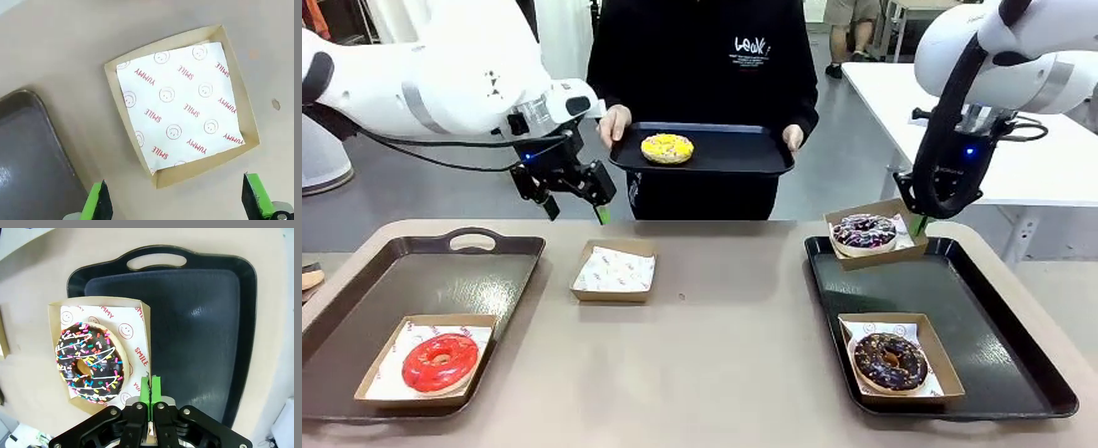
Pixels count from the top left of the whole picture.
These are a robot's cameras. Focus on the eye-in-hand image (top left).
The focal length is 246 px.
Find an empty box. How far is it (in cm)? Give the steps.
Location: (182, 105)
Opposite edges: (161, 40), (208, 169)
Apparent size = √((208 - 161)² + (169 - 40)²) = 137 px
Physical size ≈ 15.0 cm
Distance = focal length · physical size / apparent size = 246 · 15.0 / 137 = 26.9 cm
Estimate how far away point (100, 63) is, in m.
0.256
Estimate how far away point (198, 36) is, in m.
0.260
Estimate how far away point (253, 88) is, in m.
0.292
